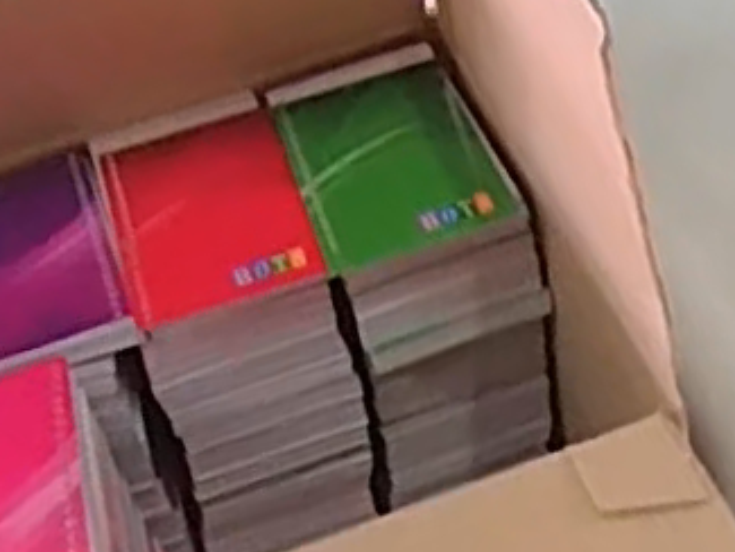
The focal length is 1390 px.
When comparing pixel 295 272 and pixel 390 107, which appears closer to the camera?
pixel 295 272

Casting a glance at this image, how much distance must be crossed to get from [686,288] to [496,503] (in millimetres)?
141

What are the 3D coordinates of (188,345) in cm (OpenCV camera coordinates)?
(-7.1, 2.8, 55.9)

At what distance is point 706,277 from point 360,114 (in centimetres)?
17.6

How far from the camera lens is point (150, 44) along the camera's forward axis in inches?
23.60

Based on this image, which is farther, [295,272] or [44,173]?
[44,173]

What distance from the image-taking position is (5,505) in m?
0.478

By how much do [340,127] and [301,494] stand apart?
0.164 m

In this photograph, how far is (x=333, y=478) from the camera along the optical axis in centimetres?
62.3

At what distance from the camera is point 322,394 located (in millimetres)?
596

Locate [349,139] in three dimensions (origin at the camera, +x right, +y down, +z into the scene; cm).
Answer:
(-0.8, -5.9, 60.3)

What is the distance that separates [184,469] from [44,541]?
14.7 centimetres

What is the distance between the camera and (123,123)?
641 mm

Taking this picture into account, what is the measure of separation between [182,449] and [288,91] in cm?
16.8

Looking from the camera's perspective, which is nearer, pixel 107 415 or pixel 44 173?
pixel 107 415

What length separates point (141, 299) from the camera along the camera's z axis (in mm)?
551

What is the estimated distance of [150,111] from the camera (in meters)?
0.641

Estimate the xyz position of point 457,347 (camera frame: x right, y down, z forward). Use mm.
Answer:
(39, 31, 596)

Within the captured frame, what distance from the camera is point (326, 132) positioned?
61.2cm

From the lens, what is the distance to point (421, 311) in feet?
1.879

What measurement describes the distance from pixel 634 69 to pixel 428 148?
104mm
